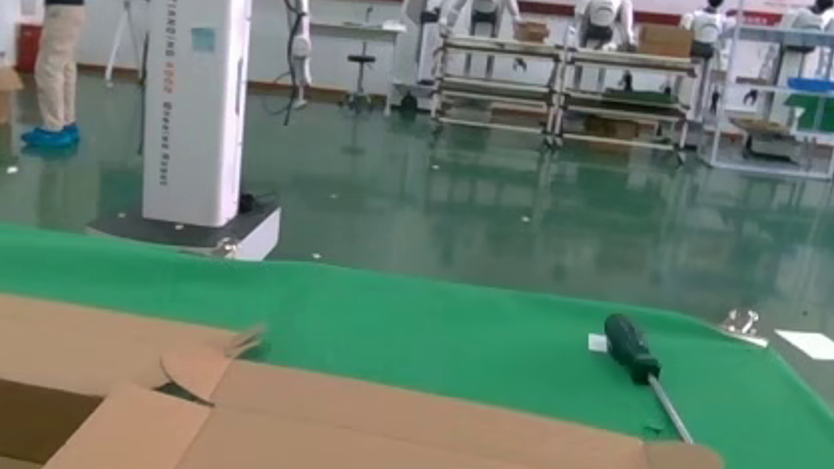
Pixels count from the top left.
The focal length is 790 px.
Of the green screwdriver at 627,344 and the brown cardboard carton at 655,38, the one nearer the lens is the green screwdriver.
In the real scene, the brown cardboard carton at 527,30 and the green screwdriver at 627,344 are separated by 625.7 centimetres, point to point.
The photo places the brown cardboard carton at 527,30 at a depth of 646.4 centimetres.
